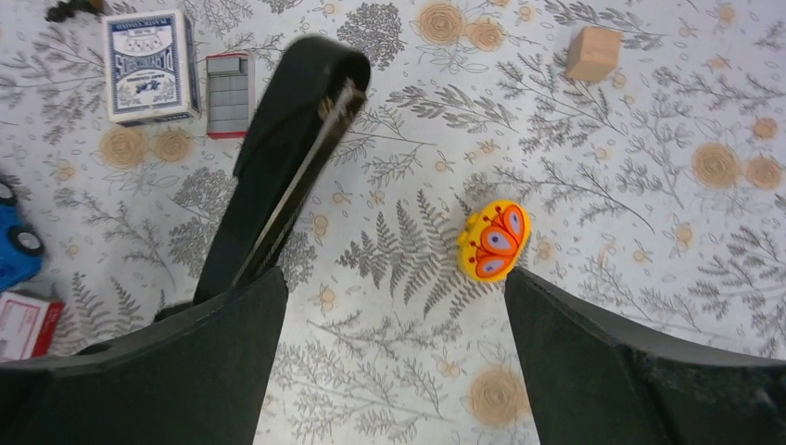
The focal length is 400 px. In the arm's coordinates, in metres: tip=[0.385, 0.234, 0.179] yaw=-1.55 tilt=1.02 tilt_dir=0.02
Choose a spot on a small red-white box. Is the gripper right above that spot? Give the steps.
Small red-white box: pixel (31, 311)
Where the gripper would land: (398, 280)
Offset right in the image ~ -0.281 m
Offset up in the image ~ -0.021 m
Image right, in the arm's axes = (cos(yaw), sin(yaw)) = (cos(-1.55), sin(-1.55)) = (0.021, -1.000)
Image up, in the arm's axes = (-sin(yaw), cos(yaw)) = (1.000, 0.021)
Move = offset right * image right + offset up * image up = -0.281 * (0.021, -1.000) + (-0.021) * (1.000, 0.021) = (-0.027, 0.281) m
Target = tip + move = (0.385, 0.234) + (-0.027, 0.281) = (0.358, 0.515) m
Length of the move = sqrt((-0.027)**2 + 0.281**2) = 0.282 m
Lined up (within 0.02 m)? 0.282 >= 0.02, so no
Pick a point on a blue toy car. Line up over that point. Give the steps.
Blue toy car: pixel (20, 243)
Where the gripper would land: (398, 280)
Offset right in the image ~ -0.288 m
Offset up in the image ~ 0.030 m
Image right, in the arm's axes = (cos(yaw), sin(yaw)) = (cos(-1.55), sin(-1.55)) = (0.021, -1.000)
Image up, in the arm's axes = (-sin(yaw), cos(yaw)) = (1.000, 0.021)
Move = offset right * image right + offset up * image up = -0.288 * (0.021, -1.000) + 0.030 * (1.000, 0.021) = (0.024, 0.289) m
Target = tip + move = (0.385, 0.234) + (0.024, 0.289) = (0.409, 0.523) m
Length of the move = sqrt(0.024**2 + 0.289**2) = 0.290 m
Lined up before moving (within 0.02 m)? 0.290 >= 0.02, so no
